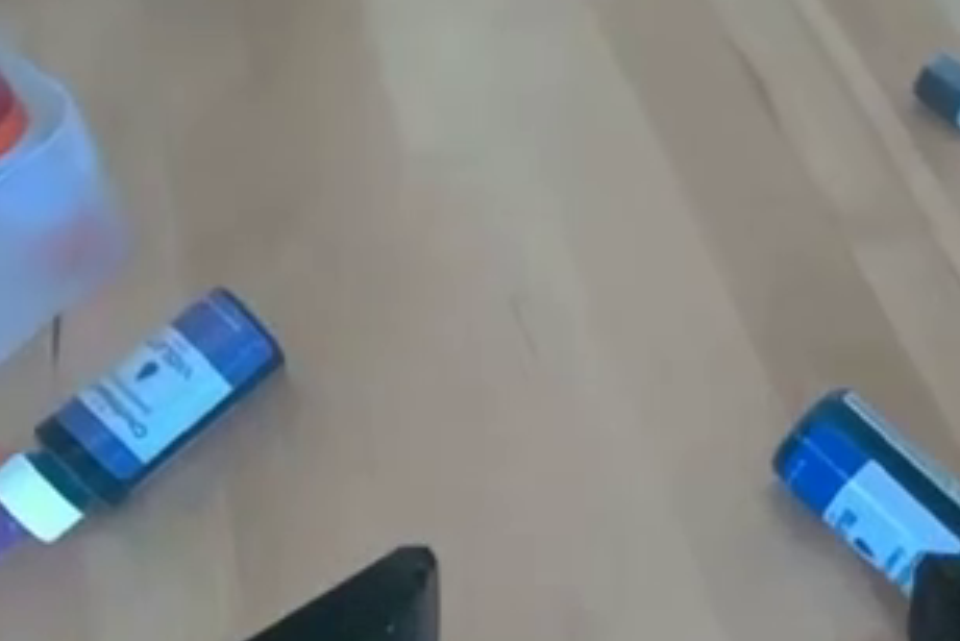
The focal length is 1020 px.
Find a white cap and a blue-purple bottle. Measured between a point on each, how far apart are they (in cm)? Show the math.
White cap: at (26, 492), depth: about 31.1 cm
Blue-purple bottle: at (142, 411), depth: about 32.0 cm
Difference in the image plane: about 4.1 cm
Depth difference = 32.0 - 31.1 = 0.9 cm
Distance = sqrt(difference in the image plane^2 + depth difference^2) = sqrt(4.1^2 + 0.9^2) = 4.2 cm
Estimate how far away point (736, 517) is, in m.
0.33
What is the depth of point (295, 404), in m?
0.35
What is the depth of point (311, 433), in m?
0.35
